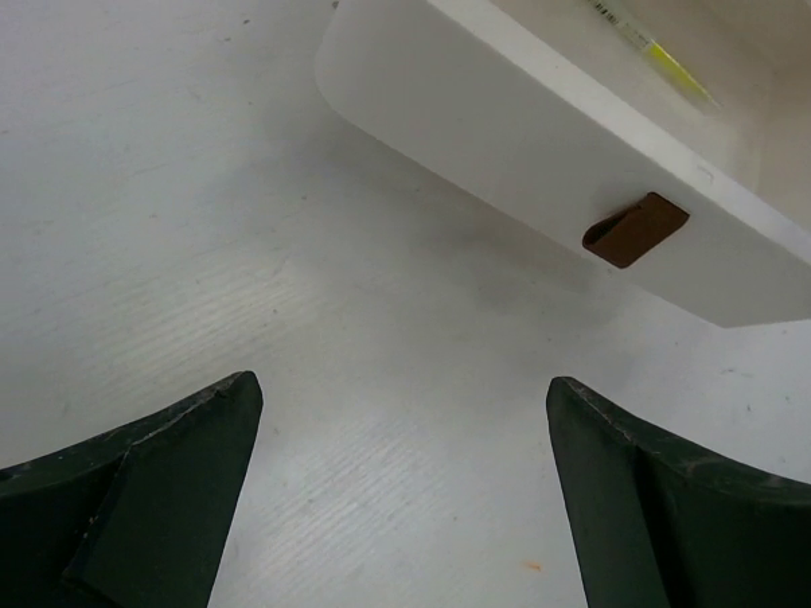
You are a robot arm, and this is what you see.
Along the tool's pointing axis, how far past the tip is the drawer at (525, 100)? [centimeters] The drawer at (525, 100) is 8 cm ahead.
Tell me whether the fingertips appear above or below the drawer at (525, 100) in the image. In the image, the fingertips are below the drawer at (525, 100).
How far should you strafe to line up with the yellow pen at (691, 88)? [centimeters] 15 cm to the right, roughly.
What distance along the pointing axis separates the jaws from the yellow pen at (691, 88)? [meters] The yellow pen at (691, 88) is 0.20 m ahead.
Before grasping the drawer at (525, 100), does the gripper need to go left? No
